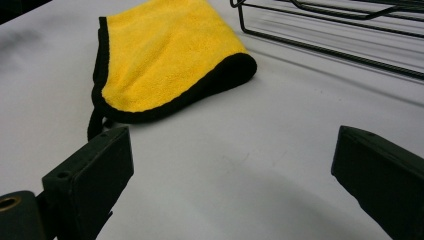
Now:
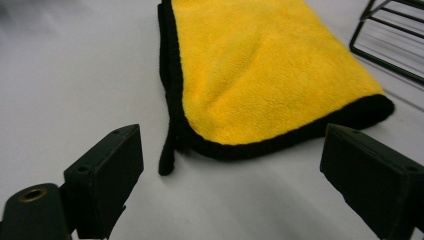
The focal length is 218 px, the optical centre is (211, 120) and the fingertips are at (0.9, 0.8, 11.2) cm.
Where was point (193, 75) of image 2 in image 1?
[118, 72]
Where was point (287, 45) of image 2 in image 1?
[189, 36]
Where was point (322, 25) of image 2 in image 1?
[218, 17]
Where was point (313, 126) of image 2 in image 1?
[200, 87]
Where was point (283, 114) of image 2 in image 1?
[178, 83]
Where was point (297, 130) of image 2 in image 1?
[187, 91]
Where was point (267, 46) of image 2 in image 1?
[174, 40]
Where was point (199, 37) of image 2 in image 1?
[125, 45]
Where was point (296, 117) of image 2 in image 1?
[187, 82]
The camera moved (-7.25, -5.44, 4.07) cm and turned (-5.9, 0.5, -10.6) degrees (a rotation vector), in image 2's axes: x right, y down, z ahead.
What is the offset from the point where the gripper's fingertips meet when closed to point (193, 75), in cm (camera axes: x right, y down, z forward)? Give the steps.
Same point in image 1: (118, 72)
Lens distortion: small
Corrected for the turn = (118, 72) rotated by (5.9, -0.5, 10.6) degrees = (126, 30)
Parallax in x = 126 - 193 = -67 px
Pixels from centre = 126 - 211 = -85 px
Depth = (focal length * move right - pixels from centre * move ahead) / parallax = (218 * (-7.25) - (-85) * 4.07) / (-67) = (-1580.5 - (-345.95)) / (-67) = -1234.55 / (-67) = 18.4 cm
Right of the camera = (x - centre x) * depth / focal length = (193 - 211) * 18.4 / 218 = -1.5 cm
Down from the camera = (y - centre y) * depth / focal length = (75 - 120) * 18.4 / 218 = -3.8 cm
Offset = (right, down, depth) - fingertips = (-1.5, -3.8, 18.4) - (0.9, 0.8, 11.2) = (-2.4, -4.6, 7.2) cm
Would the fingertips close on that exact spot? no
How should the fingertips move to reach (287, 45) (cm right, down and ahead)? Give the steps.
Same point in image 1: (189, 36)
Lens distortion: small
Corrected for the turn = (189, 36) rotated by (5.9, -0.5, 10.6) degrees = (205, 6)
Parallax in x = 205 - 287 = -82 px
Pixels from centre = 205 - 211 = -6 px
Depth = (focal length * move right - pixels from centre * move ahead) / parallax = (218 * (-7.25) - (-6) * 4.07) / (-82) = (-1580.5 - (-24.42)) / (-82) = -1556.08 / (-82) = 19.0 cm
Right of the camera = (x - centre x) * depth / focal length = (287 - 211) * 19.0 / 218 = 6.6 cm
Down from the camera = (y - centre y) * depth / focal length = (45 - 120) * 19.0 / 218 = -6.5 cm
Offset = (right, down, depth) - fingertips = (6.6, -6.5, 19.0) - (0.9, 0.8, 11.2) = (5.7, -7.3, 7.8) cm
Would the fingertips close on that exact spot? no
